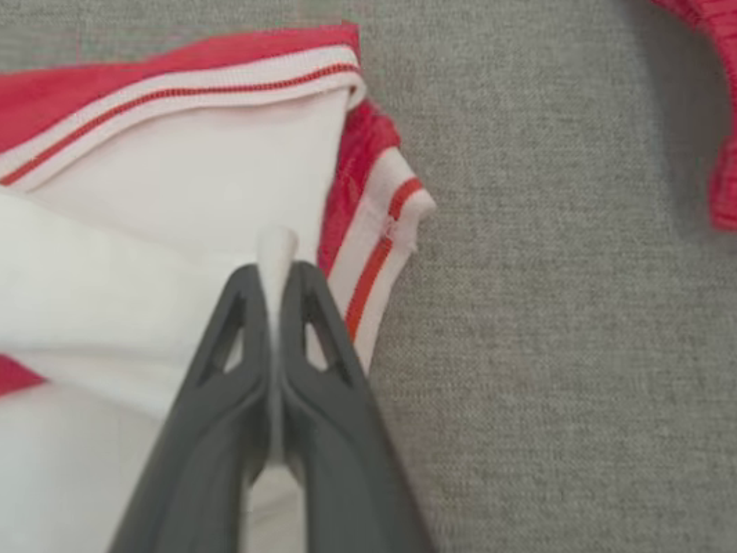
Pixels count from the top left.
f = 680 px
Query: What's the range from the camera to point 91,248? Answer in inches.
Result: 5.1 inches
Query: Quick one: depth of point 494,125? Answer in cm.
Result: 17.8 centimetres
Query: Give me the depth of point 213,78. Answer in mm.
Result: 154 millimetres
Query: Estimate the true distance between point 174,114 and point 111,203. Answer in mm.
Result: 25 millimetres
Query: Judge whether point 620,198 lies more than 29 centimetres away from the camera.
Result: no
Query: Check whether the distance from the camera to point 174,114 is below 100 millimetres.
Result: no
